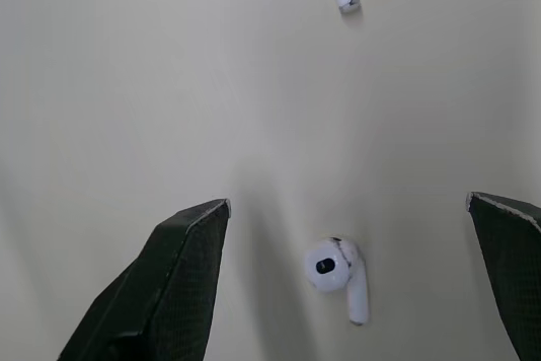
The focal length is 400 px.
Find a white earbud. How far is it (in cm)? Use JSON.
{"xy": [333, 265], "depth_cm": 12.3}
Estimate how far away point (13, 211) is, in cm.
13.4
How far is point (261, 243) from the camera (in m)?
0.127
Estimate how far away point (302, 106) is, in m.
0.118
